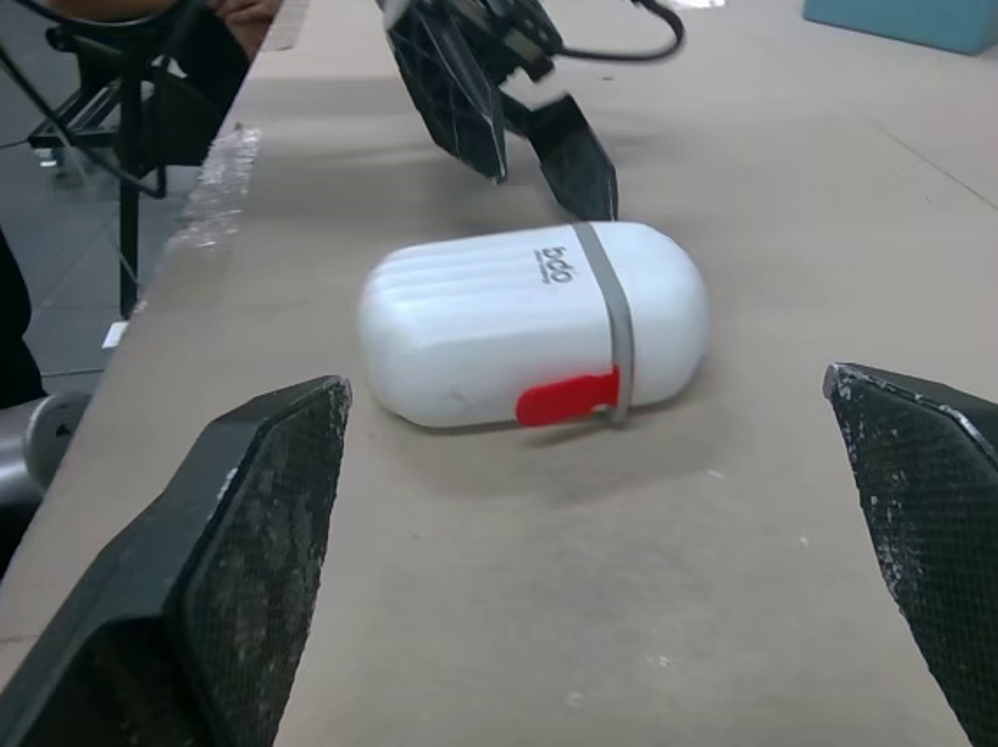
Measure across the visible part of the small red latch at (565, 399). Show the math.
Physical size ≈ 3.0 cm
Endpoints: (517, 411), (617, 387)
Size in pixels = sqrt((617 - 517)^2 + (411 - 387)^2) = 103 px
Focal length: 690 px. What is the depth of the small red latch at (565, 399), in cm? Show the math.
Depth = focal length * physical size / size in pixels = 690 * 3.0 / 103 = 20.1 cm
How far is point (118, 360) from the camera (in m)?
0.234
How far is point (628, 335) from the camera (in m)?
0.195
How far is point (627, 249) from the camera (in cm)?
21.2
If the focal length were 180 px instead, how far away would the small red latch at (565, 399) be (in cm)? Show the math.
Depth = focal length * physical size / size in pixels = 180 * 3.0 / 103 = 5.2 cm
